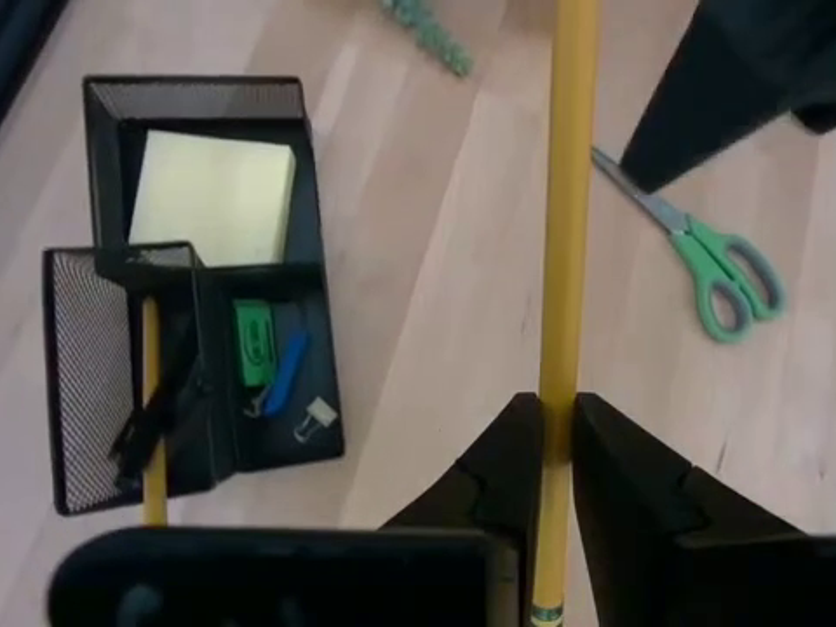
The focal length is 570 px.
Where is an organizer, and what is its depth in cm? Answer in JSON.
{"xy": [237, 107], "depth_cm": 32.3}
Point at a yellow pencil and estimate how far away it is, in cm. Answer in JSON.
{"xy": [565, 232], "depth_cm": 9.1}
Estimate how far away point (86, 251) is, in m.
0.229
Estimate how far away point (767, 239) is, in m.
0.437
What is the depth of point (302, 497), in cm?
31.7
